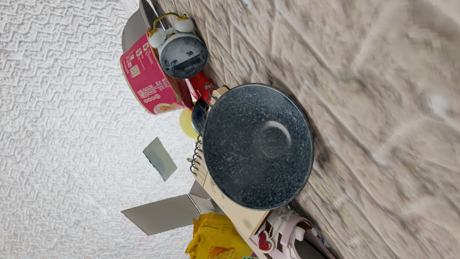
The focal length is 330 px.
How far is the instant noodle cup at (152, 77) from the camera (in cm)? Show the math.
Endpoints: (139, 39), (191, 108)
Actual size ≈ 17.5 cm
Apparent size = √((191 − 139)² + (108 − 39)²) = 86 px
Distance = focal length × actual size ÷ apparent size = 330 × 17.5 ÷ 86 = 67.2 cm
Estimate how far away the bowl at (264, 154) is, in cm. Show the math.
Endpoints: (257, 83), (257, 210)
Actual size ≈ 14.4 cm
Apparent size = 210 − 83 = 127 px
Distance = focal length × actual size ÷ apparent size = 330 × 14.4 ÷ 127 = 37.4 cm
